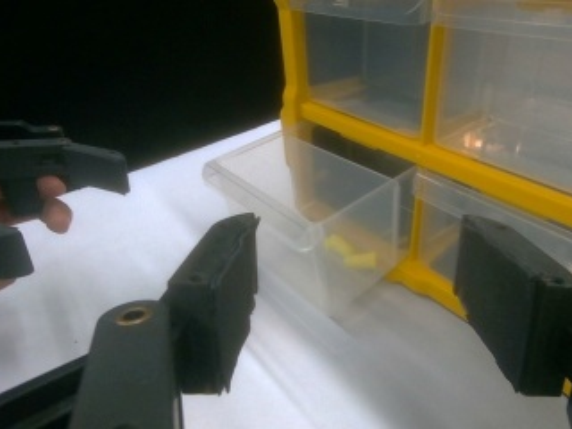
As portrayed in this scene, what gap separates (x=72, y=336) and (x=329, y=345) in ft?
0.65

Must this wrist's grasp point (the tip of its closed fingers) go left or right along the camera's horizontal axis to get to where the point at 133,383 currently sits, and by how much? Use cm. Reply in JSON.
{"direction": "left", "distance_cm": 3.9}

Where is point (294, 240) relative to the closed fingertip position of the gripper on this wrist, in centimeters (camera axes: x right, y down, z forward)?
(-1.4, 0.8, 10.6)

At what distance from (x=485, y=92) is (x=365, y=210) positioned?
9.1cm

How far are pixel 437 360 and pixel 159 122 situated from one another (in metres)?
0.45

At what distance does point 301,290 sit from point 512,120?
0.18m

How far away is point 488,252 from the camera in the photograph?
0.08 m

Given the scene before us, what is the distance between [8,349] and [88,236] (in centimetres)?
13.4

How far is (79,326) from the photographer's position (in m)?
0.32

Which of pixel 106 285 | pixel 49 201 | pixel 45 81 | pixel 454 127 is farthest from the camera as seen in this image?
pixel 45 81

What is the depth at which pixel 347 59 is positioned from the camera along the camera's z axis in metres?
0.27

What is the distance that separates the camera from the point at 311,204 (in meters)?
0.34

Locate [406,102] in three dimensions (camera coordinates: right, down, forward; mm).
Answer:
(77, -71, 241)

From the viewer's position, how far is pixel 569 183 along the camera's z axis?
17.7cm

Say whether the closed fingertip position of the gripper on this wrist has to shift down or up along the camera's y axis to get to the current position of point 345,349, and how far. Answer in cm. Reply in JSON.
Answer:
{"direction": "down", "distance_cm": 8.6}

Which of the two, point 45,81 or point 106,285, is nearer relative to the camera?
point 106,285

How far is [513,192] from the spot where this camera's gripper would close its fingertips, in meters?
0.13

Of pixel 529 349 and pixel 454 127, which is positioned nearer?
pixel 529 349

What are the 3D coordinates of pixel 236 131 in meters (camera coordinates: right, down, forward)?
(-0.074, -0.128, 0.608)

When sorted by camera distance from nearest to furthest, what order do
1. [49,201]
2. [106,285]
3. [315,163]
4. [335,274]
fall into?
[335,274], [49,201], [315,163], [106,285]

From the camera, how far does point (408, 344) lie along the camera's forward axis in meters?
0.26

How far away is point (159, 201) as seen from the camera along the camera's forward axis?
1.501 feet

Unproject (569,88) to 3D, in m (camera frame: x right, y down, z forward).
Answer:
(0.129, -0.057, 0.164)

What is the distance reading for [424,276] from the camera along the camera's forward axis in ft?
0.90

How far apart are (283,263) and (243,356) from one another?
0.230 ft

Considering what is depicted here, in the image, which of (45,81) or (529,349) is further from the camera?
(45,81)

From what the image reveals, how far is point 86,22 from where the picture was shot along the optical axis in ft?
1.47
